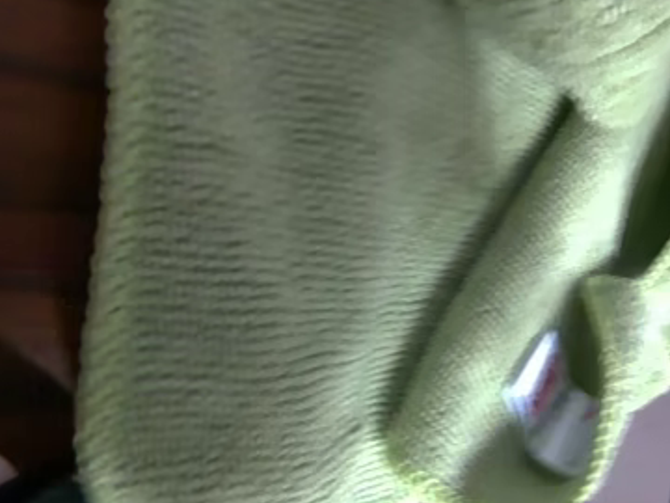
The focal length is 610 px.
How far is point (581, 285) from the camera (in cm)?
15.1
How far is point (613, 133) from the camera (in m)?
0.143
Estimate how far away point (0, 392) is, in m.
0.086
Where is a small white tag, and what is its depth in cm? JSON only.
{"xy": [555, 410], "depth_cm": 14.9}
